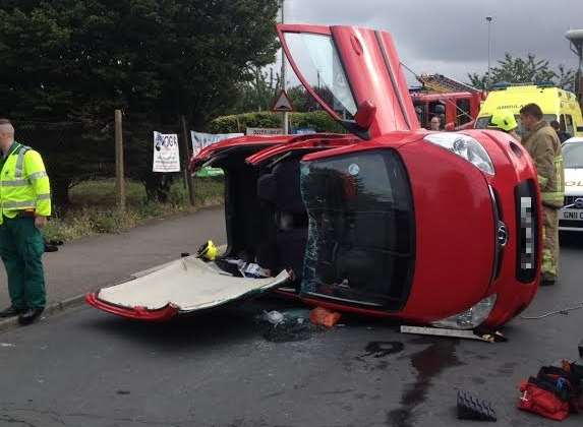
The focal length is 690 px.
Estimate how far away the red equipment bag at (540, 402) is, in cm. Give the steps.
Endpoints: (519, 389), (569, 413)
Real span ~ 31.2 cm
Span in the image = sqrt((569 - 519)**2 + (413 - 389)**2) = 55 px
Depth = focal length * real span / span in the image = 690 * 31.2 / 55 = 391.4 cm
